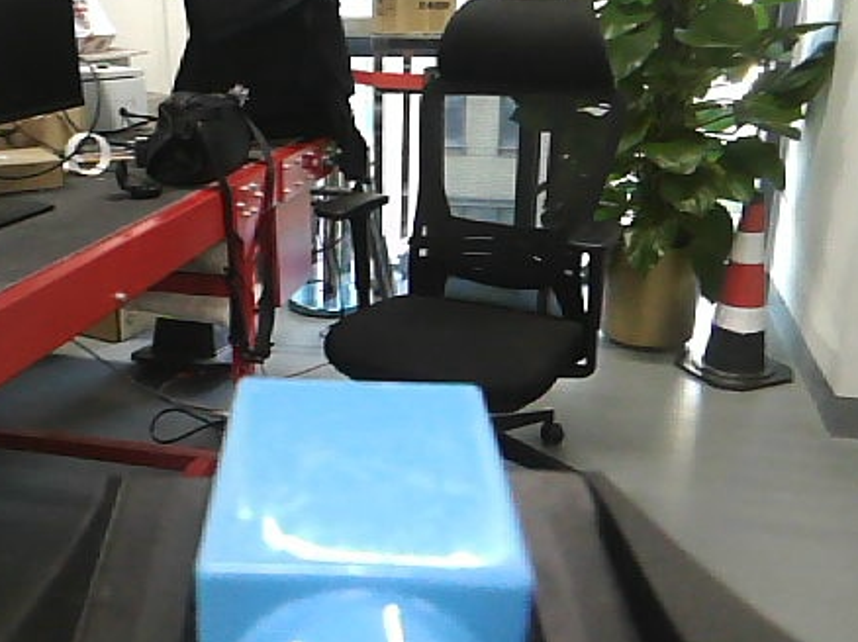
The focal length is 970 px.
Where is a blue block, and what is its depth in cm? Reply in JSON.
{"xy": [361, 462], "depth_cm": 9.4}
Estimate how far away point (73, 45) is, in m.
1.778
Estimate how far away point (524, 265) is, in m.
2.210
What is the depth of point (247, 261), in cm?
192.7
